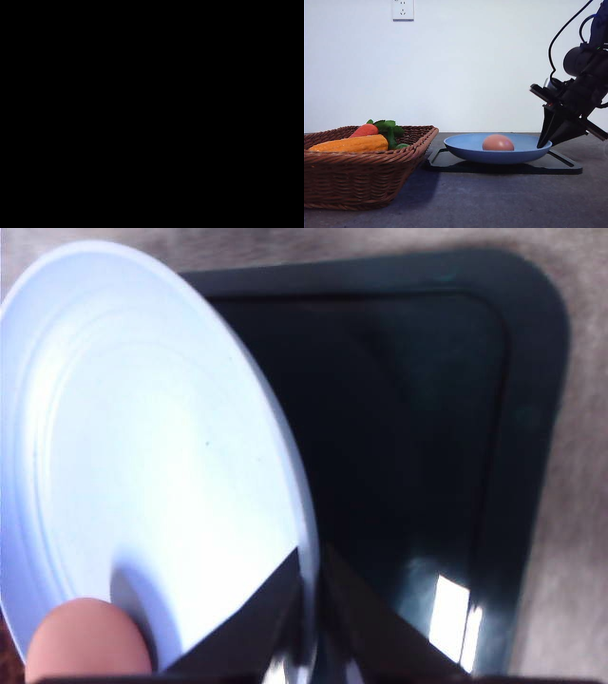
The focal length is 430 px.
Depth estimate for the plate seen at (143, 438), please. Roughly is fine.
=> 7 inches
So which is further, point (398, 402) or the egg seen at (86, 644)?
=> the egg seen at (86, 644)
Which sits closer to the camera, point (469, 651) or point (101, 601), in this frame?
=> point (469, 651)
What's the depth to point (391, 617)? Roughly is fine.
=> 3 inches
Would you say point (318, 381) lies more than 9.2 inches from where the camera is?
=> nope
